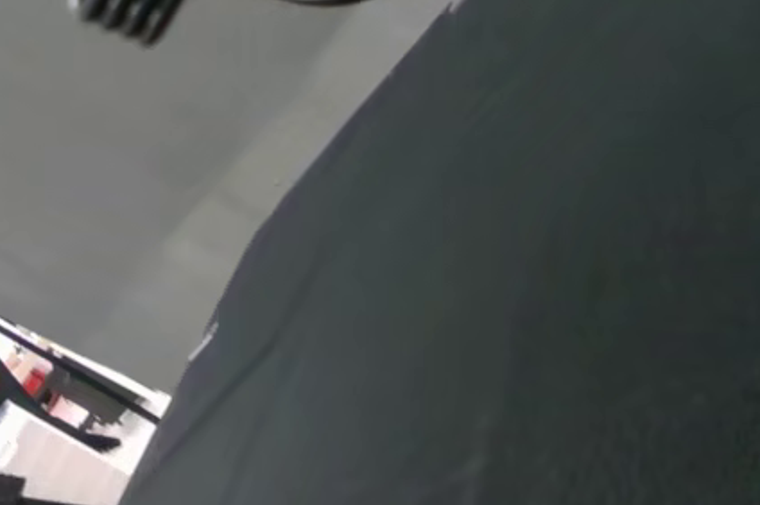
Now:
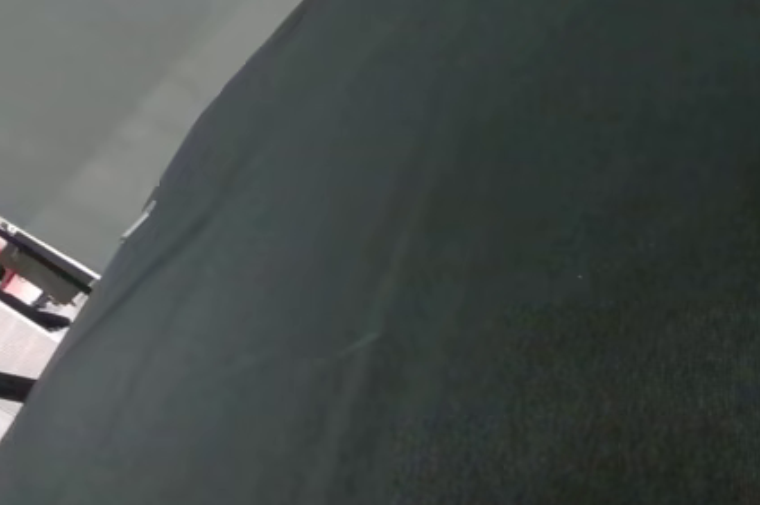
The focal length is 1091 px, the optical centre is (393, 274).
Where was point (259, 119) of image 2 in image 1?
[318, 239]
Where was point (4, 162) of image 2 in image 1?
[54, 290]
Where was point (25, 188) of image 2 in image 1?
[76, 314]
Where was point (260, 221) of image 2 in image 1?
[337, 343]
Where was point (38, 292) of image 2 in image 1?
[85, 414]
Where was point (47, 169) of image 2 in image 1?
[96, 294]
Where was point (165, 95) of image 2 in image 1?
[208, 214]
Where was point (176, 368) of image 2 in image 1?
[268, 495]
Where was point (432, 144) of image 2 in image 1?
[513, 264]
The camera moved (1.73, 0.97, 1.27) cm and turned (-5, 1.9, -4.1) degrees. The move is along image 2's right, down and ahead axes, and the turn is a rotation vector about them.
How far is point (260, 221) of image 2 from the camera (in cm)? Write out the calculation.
Same point in image 1: (337, 343)
Lens distortion: small
Corrected for the turn = (337, 343) rotated by (5, -1.9, 4.1) degrees = (299, 242)
Parallax in x = 299 - 260 = 39 px
Pixels from centre = 299 - 393 = -94 px
Depth = (focal length * move right - pixels from centre * move ahead) / parallax = (1091 * 1.73 - (-94) * 1.27) / 39 = (1887.43 - (-119.38)) / 39 = 2006.81 / 39 = 51.5 cm
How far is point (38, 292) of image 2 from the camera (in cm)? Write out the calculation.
Same point in image 1: (85, 414)
Lens distortion: small
Corrected for the turn = (85, 414) rotated by (5, -1.9, 4.1) degrees = (42, 295)
Parallax in x = 42 - 38 = 4 px, too small to triangulate
Depth: about 510.1 cm
